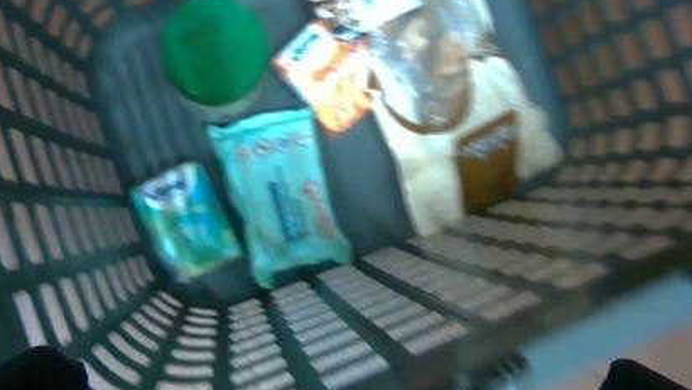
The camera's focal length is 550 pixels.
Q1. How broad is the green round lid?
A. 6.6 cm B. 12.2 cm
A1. A

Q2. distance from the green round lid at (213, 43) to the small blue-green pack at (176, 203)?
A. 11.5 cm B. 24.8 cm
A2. A

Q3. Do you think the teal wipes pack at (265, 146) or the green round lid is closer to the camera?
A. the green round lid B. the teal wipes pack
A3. A

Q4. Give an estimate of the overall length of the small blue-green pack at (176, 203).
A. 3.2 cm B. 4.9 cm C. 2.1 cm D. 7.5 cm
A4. D

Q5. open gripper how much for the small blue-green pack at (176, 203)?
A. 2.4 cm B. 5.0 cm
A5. B

